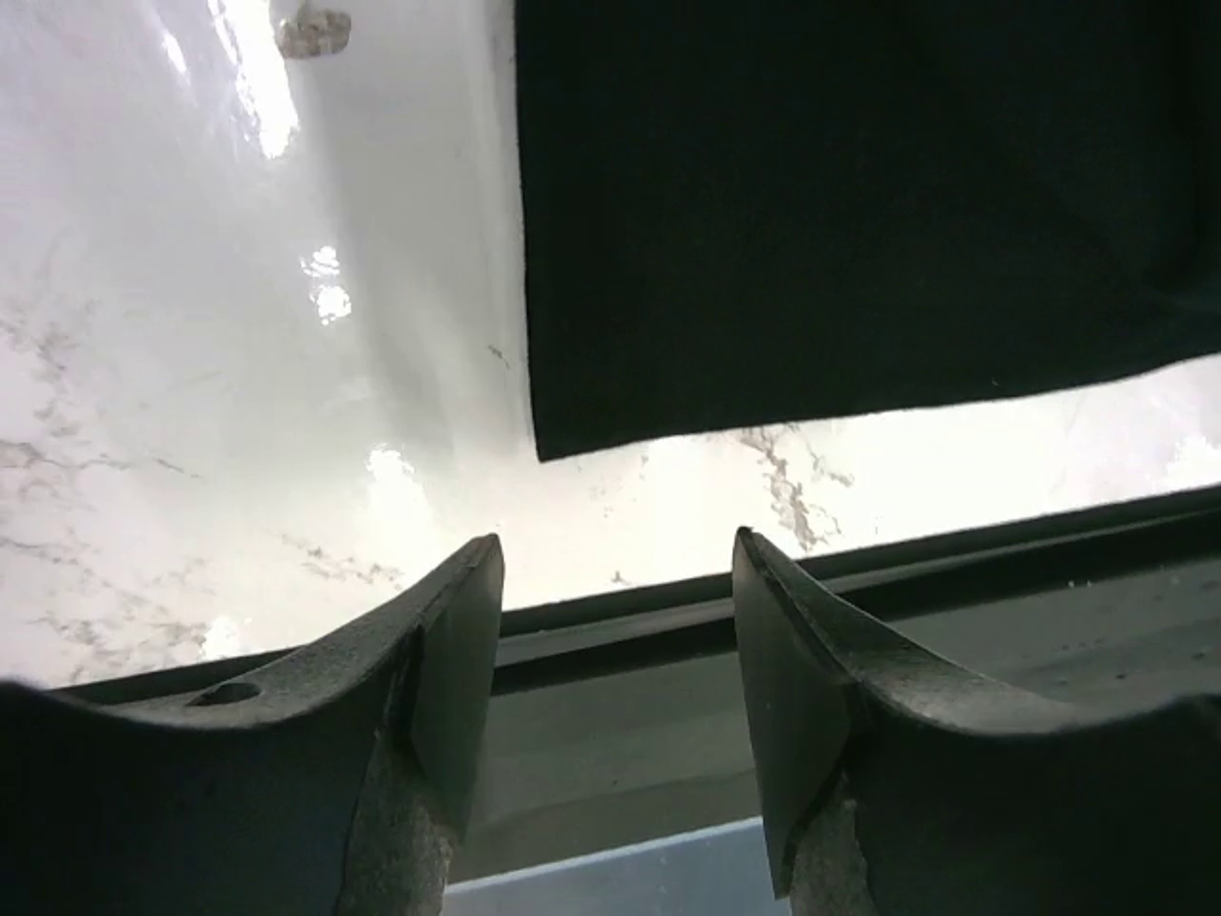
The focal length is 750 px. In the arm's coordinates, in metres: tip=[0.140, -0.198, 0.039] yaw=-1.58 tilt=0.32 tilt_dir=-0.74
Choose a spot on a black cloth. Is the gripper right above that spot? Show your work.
Black cloth: at (815, 208)
Spot straight below the gripper: (585, 462)
Offset right in the picture ≈ 0.046 m
Offset up in the picture ≈ 0.057 m
Picture right, in the arm's axes = (cos(yaw), sin(yaw)) = (cos(-1.58), sin(-1.58)) = (-0.009, -1.000)
Picture up, in the arm's axes = (-sin(yaw), cos(yaw)) = (1.000, -0.009)
Move = offset right × picture right + offset up × picture up = 0.046 × (-0.009, -1.000) + 0.057 × (1.000, -0.009) = (0.057, -0.047) m
New position = tip + move = (0.140, -0.198) + (0.057, -0.047) = (0.197, -0.245) m
Distance to move = √(0.057² + (-0.047)²) = 0.074 m
Lined up (within 0.02 m)? 0.074 ≥ 0.02, so no
